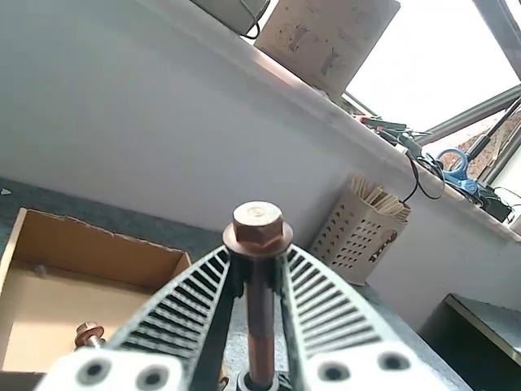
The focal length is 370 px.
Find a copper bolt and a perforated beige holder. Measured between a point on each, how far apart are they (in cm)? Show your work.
Copper bolt: pixel (89, 331), depth ~ 26.4 cm
Perforated beige holder: pixel (355, 236), depth ~ 60.3 cm
Gap in the image plane ~ 27.9 cm
Depth gap = 60.3 - 26.4 = 33.9 cm
Distance = sqrt(gap in the image plane**2 + depth gap**2) = sqrt(27.9**2 + 33.9**2) = 43.9 cm
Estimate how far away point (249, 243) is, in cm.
12.2
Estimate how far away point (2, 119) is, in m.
0.377
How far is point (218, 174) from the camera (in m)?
0.531
